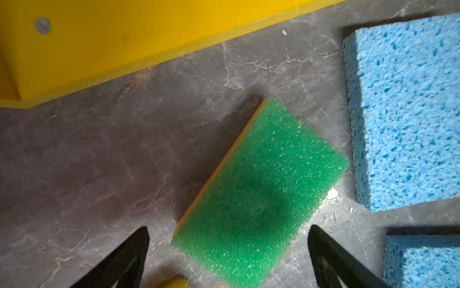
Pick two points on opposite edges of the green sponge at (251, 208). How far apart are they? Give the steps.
Physical span ≈ 11.7 cm
Opposite edges: (208, 269), (309, 128)
Span in the image = √((309 - 208)² + (269 - 128)²) = 173 px
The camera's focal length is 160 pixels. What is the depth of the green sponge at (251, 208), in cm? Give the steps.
Depth = focal length × physical span / span in the image = 160 × 11.7 / 173 = 10.8 cm
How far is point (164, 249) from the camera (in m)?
0.131
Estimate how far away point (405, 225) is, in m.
0.134
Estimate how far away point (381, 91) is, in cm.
11.0
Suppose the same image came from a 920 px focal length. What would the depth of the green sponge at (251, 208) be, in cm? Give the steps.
Depth = focal length × physical span / span in the image = 920 × 11.7 / 173 = 62.2 cm
